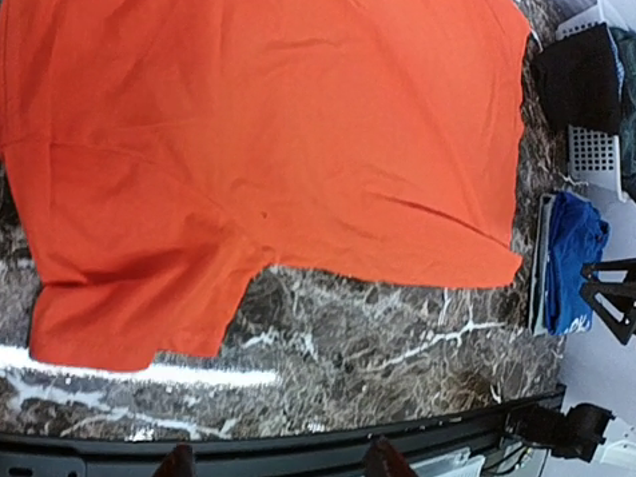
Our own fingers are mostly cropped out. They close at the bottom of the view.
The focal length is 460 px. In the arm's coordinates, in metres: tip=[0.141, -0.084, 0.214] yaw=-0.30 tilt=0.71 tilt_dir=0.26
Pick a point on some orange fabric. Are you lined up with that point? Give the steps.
Orange fabric: pixel (246, 84)
Where the gripper would land if lowered straight down: (82, 296)
Gap right in the image ≈ 0.120 m
Gap up in the image ≈ 0.134 m
Image right, in the arm's axes = (cos(yaw), sin(yaw)) = (cos(-0.30), sin(-0.30)) = (0.955, -0.296)
Image up, in the arm's axes = (-sin(yaw), cos(yaw)) = (0.296, 0.955)
Move = gap right × image right + gap up × image up = 0.120 × (0.955, -0.296) + 0.134 × (0.296, 0.955) = (0.154, 0.092) m
New position = tip + move = (0.141, -0.084) + (0.154, 0.092) = (0.295, 0.008) m
Distance to move = √(0.154² + 0.092²) = 0.179 m
Lined up (within 0.02 m)? 0.179 ≥ 0.02, so no
